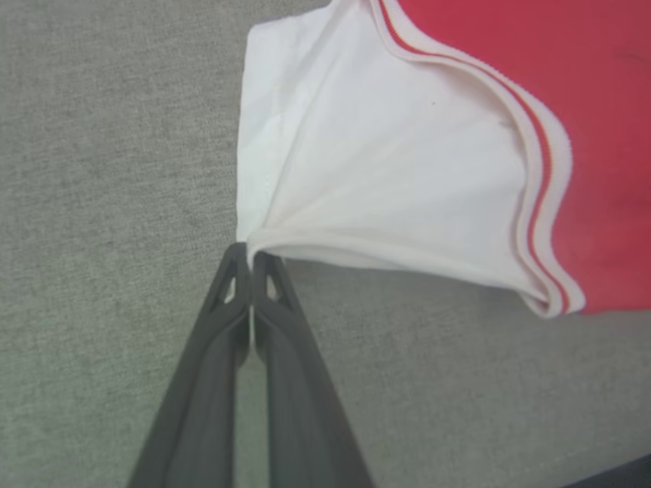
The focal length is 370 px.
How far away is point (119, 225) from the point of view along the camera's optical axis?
128 mm

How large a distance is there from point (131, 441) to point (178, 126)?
11.6 centimetres

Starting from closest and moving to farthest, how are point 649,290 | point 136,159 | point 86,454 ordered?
point 86,454 → point 136,159 → point 649,290

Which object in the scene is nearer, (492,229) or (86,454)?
(86,454)

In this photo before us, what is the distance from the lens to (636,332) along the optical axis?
0.510 ft

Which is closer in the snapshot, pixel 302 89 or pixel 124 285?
pixel 124 285

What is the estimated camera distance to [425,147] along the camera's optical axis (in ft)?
0.489

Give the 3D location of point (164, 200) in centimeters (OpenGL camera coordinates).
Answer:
(-6.1, 1.7, -13.2)

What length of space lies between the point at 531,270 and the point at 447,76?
8.5cm

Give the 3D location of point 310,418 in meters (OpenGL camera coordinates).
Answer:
(-0.002, -0.028, -0.061)

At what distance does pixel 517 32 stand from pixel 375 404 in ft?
0.578

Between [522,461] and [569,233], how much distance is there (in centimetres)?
8.7

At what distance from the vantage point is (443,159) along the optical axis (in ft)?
0.489

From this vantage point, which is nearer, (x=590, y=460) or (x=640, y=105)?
(x=590, y=460)

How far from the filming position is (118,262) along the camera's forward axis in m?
0.125

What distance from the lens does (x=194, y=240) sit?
0.131m

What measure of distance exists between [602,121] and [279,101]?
139 mm

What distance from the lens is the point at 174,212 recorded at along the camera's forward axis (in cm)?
13.2

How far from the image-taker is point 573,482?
5.76 inches

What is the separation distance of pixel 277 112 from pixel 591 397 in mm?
159

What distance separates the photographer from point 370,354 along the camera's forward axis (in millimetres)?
136

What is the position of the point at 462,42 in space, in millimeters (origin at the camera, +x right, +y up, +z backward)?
(62, 92, -172)

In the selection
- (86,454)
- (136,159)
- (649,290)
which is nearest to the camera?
(86,454)
